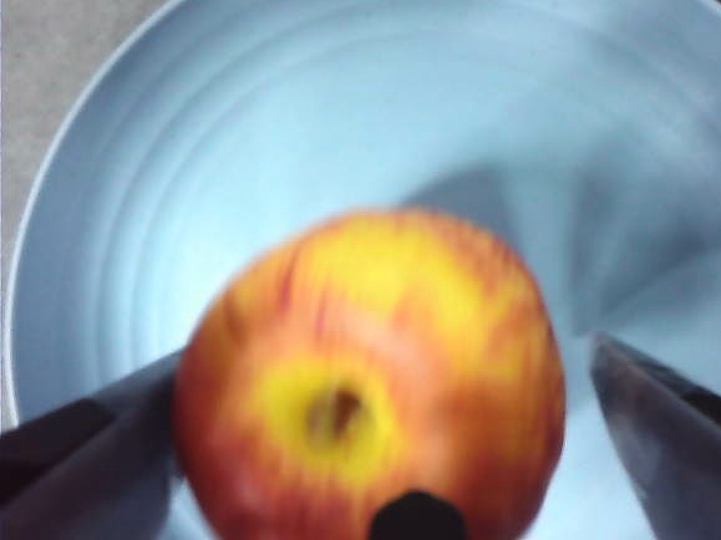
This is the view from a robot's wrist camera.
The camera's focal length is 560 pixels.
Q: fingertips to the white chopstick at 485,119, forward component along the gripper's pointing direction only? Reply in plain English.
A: I can't answer that: there isn't a white chopstick in the photo.
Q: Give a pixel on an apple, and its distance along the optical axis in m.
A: 372,403, 0.08 meters
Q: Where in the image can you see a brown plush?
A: This photo doesn't show any brown plush.
